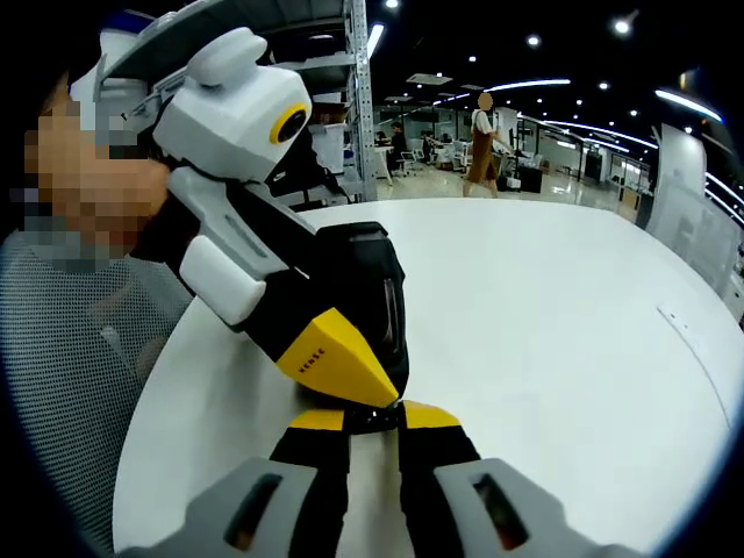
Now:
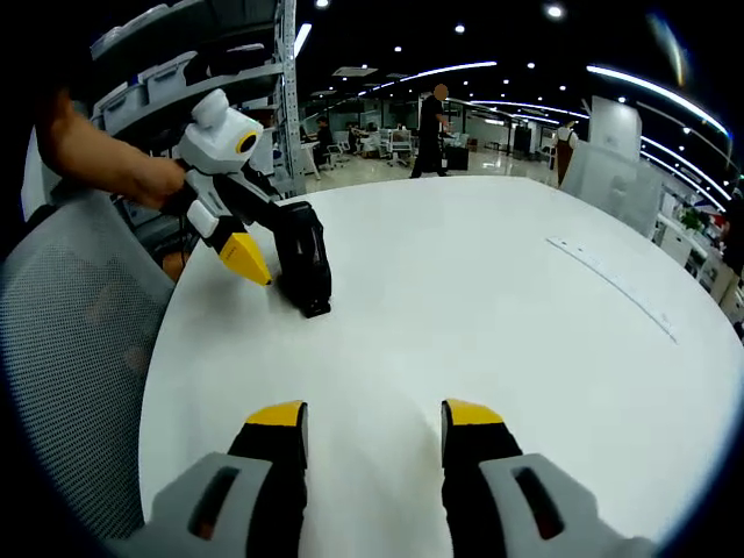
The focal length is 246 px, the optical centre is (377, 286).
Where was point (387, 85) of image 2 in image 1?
[462, 96]
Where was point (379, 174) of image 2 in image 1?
[452, 188]
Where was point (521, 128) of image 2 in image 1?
[592, 153]
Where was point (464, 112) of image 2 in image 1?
[537, 131]
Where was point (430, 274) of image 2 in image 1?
[549, 365]
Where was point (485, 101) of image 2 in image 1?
[558, 122]
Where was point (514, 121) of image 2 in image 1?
[585, 145]
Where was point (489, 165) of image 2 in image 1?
[560, 190]
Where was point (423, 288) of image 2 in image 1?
[540, 393]
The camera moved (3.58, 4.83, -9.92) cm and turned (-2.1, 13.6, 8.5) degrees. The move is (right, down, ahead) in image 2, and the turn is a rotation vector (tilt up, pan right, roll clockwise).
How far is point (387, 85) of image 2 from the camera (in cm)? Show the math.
Match in image 1: (462, 96)
Lens distortion: too large to triangulate
Estimated depth ≈ 475.7 cm
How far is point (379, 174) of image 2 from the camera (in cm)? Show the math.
Match in image 1: (452, 188)
Lens distortion: too large to triangulate
Estimated depth ≈ 390.4 cm
